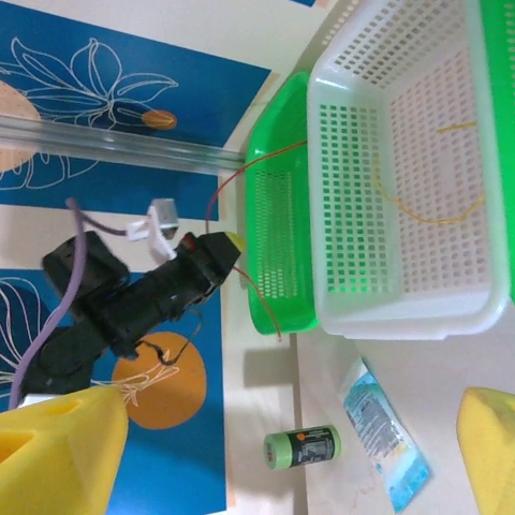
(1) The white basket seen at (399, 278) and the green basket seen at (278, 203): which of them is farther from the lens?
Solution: green basket
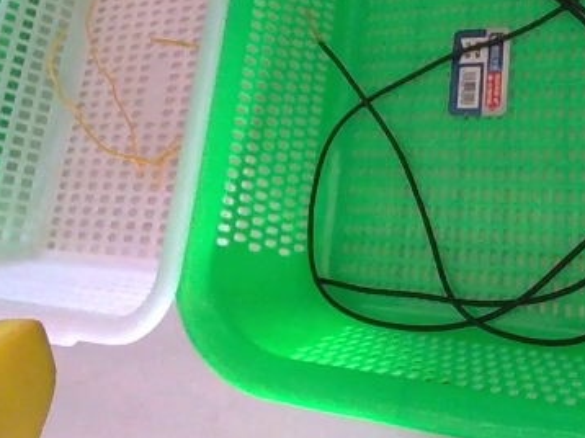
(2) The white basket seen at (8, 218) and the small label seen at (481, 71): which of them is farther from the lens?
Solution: white basket
